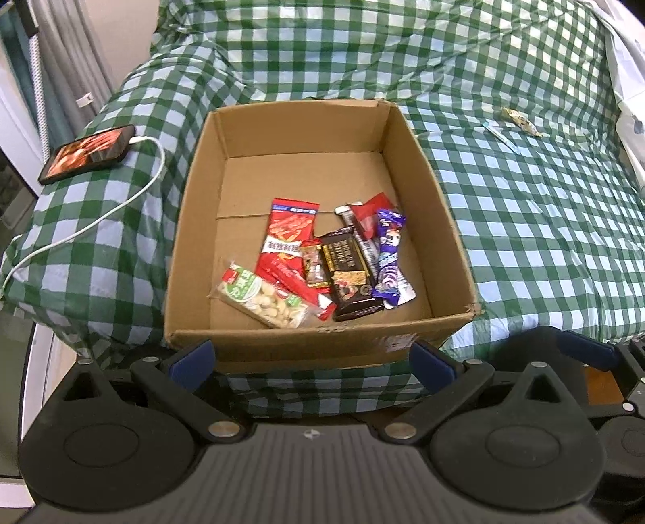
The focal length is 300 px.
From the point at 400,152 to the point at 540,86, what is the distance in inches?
23.78

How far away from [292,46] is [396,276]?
55.8cm

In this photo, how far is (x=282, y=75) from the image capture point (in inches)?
23.27

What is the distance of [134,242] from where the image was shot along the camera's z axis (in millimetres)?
304

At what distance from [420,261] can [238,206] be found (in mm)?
259

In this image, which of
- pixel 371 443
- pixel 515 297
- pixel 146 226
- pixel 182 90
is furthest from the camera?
pixel 182 90

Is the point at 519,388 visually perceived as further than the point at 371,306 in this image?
No

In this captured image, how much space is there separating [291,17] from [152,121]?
0.395m

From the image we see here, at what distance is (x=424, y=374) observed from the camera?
11.6cm

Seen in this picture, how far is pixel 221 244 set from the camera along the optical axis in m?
0.383

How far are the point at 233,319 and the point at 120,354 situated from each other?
0.533 ft

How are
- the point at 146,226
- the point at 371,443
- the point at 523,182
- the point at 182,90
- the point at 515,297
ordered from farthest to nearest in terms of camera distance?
the point at 523,182 → the point at 182,90 → the point at 515,297 → the point at 146,226 → the point at 371,443

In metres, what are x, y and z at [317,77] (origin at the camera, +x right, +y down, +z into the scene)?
(0.007, -0.441, 0.592)

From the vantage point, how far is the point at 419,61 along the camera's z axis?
0.540 m

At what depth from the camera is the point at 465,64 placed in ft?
1.729

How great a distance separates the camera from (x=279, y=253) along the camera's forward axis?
36.5 centimetres

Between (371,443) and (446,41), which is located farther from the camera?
(446,41)

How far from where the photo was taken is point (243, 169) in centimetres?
44.6

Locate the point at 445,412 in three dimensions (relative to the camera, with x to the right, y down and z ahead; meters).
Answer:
(0.033, 0.036, 0.064)

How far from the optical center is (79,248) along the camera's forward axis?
24.5 cm

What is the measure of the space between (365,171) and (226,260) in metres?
0.250

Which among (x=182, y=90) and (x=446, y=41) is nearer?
(x=182, y=90)

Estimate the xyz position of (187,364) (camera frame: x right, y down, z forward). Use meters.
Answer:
(-0.049, 0.037, 0.106)
